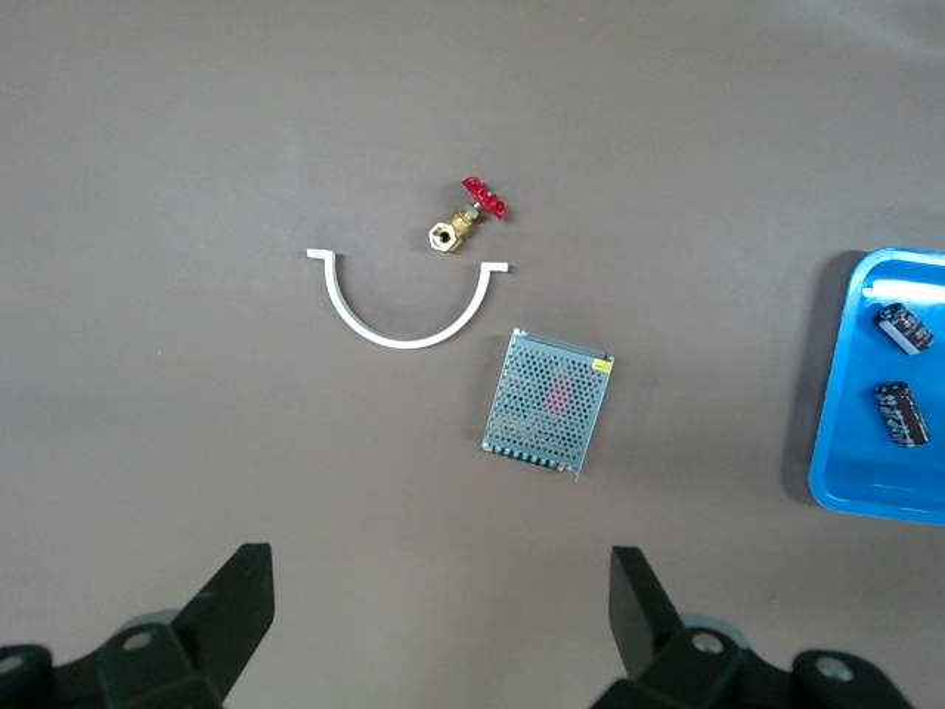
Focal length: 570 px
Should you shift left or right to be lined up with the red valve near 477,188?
right
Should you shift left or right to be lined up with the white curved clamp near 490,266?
right
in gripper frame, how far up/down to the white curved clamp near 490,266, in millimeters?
up: 119 millimeters
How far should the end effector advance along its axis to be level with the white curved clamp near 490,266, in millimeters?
405 millimeters
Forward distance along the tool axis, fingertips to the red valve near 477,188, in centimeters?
38.4 centimeters
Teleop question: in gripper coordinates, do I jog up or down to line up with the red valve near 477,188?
up
